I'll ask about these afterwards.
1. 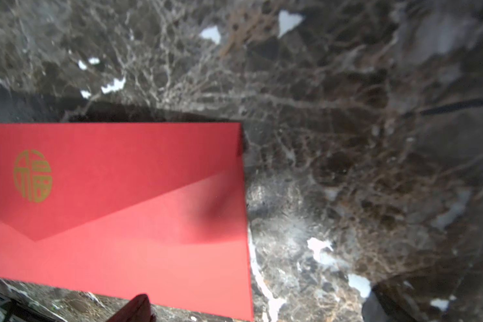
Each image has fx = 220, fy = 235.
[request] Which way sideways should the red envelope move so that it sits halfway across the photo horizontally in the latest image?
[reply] Right.
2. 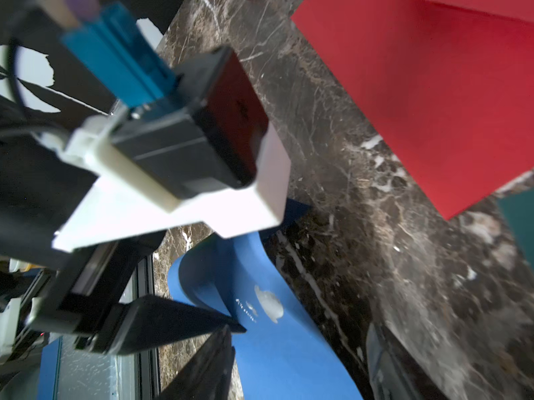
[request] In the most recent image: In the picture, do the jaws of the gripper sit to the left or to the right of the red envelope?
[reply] Left.
